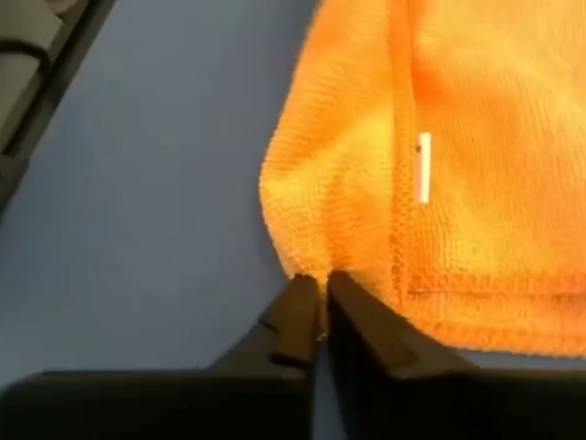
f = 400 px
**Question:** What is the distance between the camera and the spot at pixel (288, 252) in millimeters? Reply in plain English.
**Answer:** It's about 101mm away.

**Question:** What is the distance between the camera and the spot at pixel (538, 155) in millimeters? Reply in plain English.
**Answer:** It's about 106mm away.

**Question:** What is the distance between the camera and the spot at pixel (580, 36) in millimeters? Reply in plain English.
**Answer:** It's about 123mm away.

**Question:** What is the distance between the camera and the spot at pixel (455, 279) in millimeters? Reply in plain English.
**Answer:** It's about 98mm away.

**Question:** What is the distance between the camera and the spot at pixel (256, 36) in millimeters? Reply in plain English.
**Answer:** It's about 134mm away.

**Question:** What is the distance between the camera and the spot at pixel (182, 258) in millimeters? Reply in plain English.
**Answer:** It's about 107mm away.

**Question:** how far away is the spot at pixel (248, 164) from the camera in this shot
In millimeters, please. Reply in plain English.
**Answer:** Roughly 117mm.

